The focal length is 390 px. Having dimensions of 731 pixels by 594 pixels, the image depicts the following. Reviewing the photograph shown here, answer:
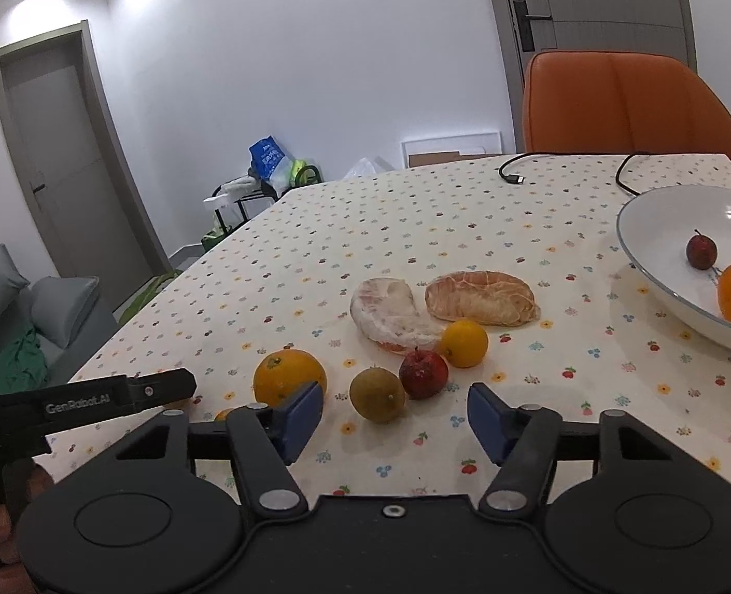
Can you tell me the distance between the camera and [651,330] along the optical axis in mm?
179

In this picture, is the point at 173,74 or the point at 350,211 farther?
the point at 173,74

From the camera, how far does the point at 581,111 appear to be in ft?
1.67

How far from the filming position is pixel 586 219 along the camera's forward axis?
297mm

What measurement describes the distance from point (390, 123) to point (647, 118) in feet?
4.37

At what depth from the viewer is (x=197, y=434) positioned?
8.5cm

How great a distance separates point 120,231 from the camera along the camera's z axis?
2319mm

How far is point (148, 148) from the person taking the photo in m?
2.29

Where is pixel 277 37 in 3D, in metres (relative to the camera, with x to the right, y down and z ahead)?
(-0.467, -1.297, 1.600)

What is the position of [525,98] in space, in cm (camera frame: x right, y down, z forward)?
(24.8, -31.5, 51.8)

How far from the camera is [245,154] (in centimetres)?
206.5

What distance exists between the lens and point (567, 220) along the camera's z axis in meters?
0.30

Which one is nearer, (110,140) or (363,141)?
(363,141)

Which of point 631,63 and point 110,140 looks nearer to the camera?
point 631,63

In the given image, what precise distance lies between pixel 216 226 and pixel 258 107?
0.75m

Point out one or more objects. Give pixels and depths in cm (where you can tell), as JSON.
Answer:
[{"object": "small dark red fruit", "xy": [701, 250], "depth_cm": 18.9}, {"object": "orange chair", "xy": [627, 104], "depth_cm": 51.7}, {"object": "red apple", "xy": [423, 374], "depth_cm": 18.6}, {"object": "brownish fruit", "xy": [377, 395], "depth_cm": 17.6}, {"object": "white bowl", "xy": [658, 286], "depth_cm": 15.3}, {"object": "black cable", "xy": [512, 178]}]

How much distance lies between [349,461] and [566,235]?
241mm

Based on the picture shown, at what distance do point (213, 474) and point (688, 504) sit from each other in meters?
0.20
